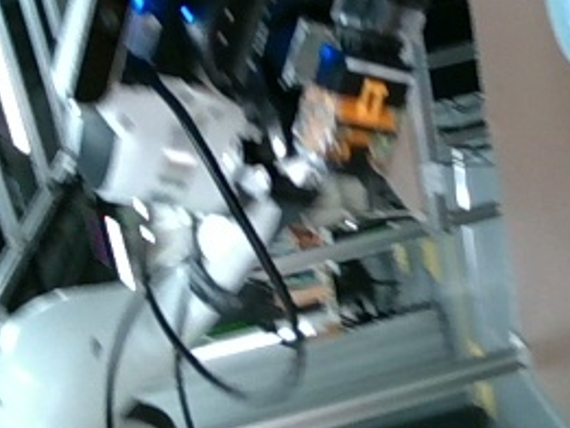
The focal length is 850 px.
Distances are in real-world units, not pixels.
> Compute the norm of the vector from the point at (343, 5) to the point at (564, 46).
0.693 metres.
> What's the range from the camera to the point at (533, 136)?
1.208 metres.
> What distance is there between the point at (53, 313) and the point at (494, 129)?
0.939 metres.
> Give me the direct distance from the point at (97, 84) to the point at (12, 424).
0.325 metres.
